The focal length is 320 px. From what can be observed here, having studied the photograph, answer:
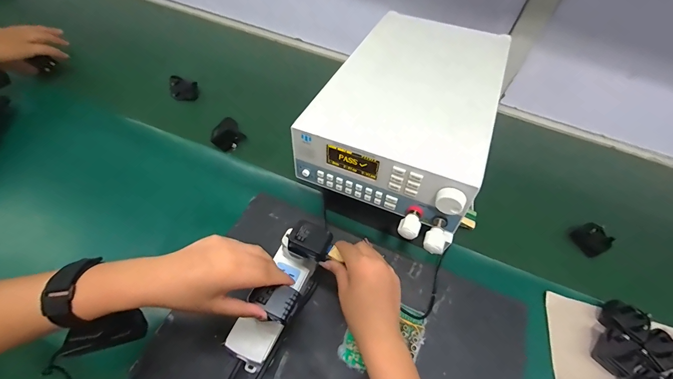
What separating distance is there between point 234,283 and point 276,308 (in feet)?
0.192

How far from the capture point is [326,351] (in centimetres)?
40.4

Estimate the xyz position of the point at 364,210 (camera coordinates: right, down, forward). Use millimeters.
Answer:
(46, 34, 536)

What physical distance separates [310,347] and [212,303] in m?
0.157

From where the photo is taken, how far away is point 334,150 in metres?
0.374

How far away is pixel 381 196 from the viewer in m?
0.388

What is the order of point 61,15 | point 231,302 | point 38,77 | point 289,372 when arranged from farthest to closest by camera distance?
1. point 61,15
2. point 38,77
3. point 289,372
4. point 231,302

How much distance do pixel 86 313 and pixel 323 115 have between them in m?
0.315

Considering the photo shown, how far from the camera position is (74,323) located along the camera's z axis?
299mm

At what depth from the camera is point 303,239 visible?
1.296ft

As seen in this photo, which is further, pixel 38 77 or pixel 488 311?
pixel 38 77

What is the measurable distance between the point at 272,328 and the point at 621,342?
0.449m

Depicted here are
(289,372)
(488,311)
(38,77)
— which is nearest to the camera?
(289,372)

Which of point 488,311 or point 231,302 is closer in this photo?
point 231,302

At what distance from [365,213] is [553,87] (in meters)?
0.673

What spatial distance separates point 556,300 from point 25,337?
62.9 cm

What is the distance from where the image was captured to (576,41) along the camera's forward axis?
75.6cm

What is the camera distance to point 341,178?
39.5 centimetres

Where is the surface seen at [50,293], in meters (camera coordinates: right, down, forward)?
(-0.258, 0.094, 0.289)

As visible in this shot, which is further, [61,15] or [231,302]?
[61,15]

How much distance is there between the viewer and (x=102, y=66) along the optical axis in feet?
2.645

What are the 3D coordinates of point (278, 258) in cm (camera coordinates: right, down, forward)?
(-7.8, 9.3, 43.7)

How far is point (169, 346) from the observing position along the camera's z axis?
39.2 cm
